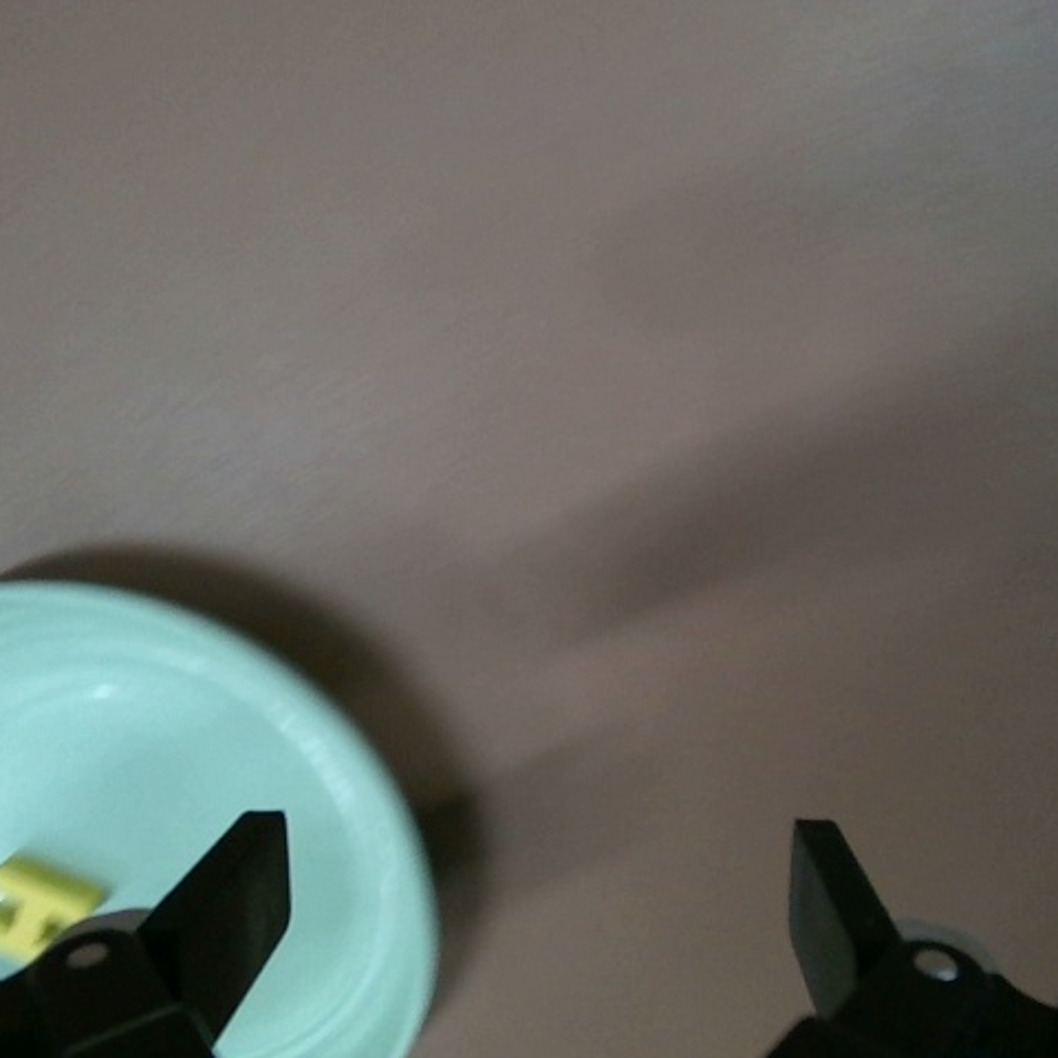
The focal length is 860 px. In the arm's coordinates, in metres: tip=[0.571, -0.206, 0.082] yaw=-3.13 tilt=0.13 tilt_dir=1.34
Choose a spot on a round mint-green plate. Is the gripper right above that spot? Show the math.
Round mint-green plate: pixel (87, 728)
Going straight down, the gripper lands at: (568, 689)
Gap right in the image ≈ -0.142 m
Gap up in the image ≈ -0.008 m
Image right, in the arm's axes = (cos(yaw), sin(yaw)) = (cos(-3.13), sin(-3.13)) = (-1.000, -0.012)
Image up, in the arm's axes = (-sin(yaw), cos(yaw)) = (0.012, -1.000)
Move = gap right × image right + gap up × image up = -0.142 × (-1.000, -0.012) + (-0.008) × (0.012, -1.000) = (0.142, 0.010) m
Target = tip + move = (0.571, -0.206) + (0.142, 0.010) = (0.713, -0.196) m
Length of the move = √(0.142² + 0.010²) = 0.142 m
Lined up (within 0.02 m)? 0.142 ≥ 0.02, so no
